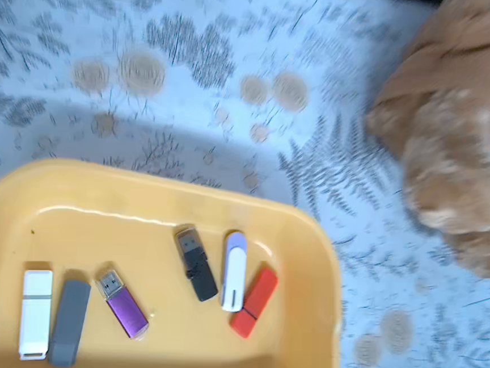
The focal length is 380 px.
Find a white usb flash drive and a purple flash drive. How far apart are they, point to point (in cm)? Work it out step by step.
White usb flash drive: at (39, 278), depth ≈ 26.1 cm
Purple flash drive: at (118, 297), depth ≈ 27.8 cm
Difference in the image plane ≈ 5.4 cm
Depth difference = 27.8 − 26.1 = 1.7 cm
Distance = √(difference in the image plane² + depth difference²) = √(5.4² + 1.7²) = 5.7 cm
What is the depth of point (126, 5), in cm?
32.3
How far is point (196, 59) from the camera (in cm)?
33.9
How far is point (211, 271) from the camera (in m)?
0.305
